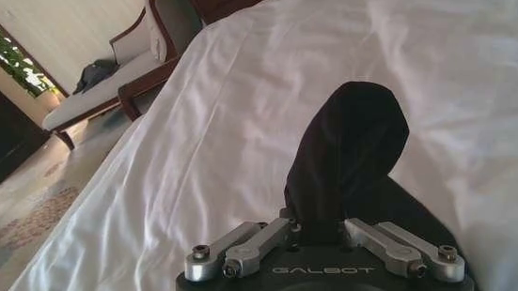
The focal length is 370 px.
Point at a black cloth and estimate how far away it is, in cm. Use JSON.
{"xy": [102, 68], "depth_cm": 361.5}
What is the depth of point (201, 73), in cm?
108.2
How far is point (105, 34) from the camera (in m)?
3.730
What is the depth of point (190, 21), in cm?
319.3
